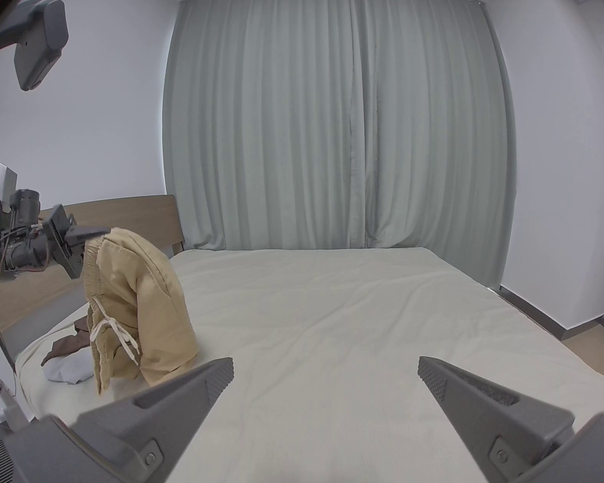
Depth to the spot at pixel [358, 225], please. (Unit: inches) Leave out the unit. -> 54.2
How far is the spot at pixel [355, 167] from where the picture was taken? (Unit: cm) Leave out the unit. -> 127.8
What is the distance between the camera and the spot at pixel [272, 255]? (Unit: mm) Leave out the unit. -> 1340
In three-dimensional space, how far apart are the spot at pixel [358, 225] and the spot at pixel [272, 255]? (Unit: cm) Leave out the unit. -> 63.4
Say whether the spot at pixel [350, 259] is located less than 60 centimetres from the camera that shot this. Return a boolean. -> False
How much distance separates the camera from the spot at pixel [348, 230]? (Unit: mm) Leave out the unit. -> 1423
